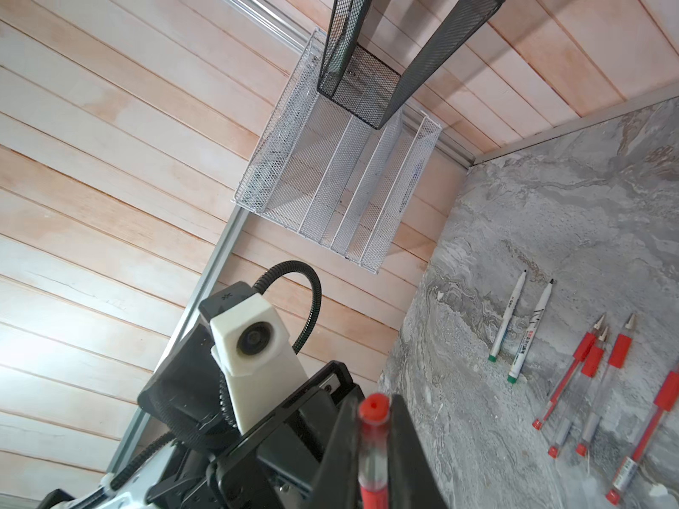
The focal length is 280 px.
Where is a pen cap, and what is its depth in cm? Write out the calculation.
Pixel: (374, 407)
Opposite edges: (370, 425), (378, 392)
Size in pixels = sqrt((378 - 370)**2 + (425 - 392)**2) = 34 px
Actual size ~ 1.1 cm
Depth = focal length * actual size / size in pixels = 280 * 1.1 / 34 = 9.1 cm
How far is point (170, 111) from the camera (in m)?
0.577
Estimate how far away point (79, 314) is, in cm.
55.9
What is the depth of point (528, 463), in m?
0.306
